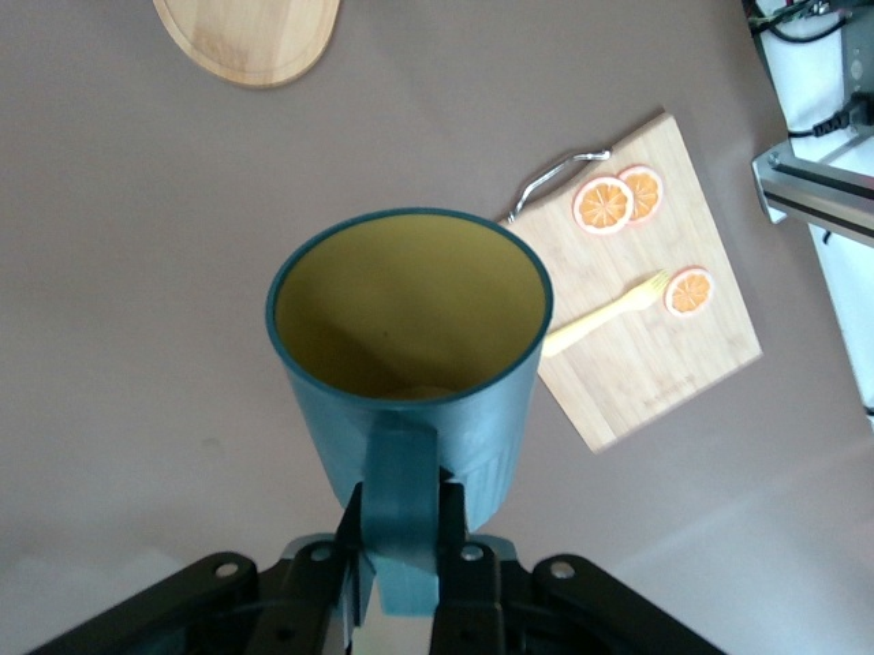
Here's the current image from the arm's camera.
Physically, the cup at (x=407, y=314) is about 11cm in length.
The estimated width of the cup at (x=407, y=314) is 7cm.
Looking through the camera, the cup at (x=407, y=314) is about 19cm away.
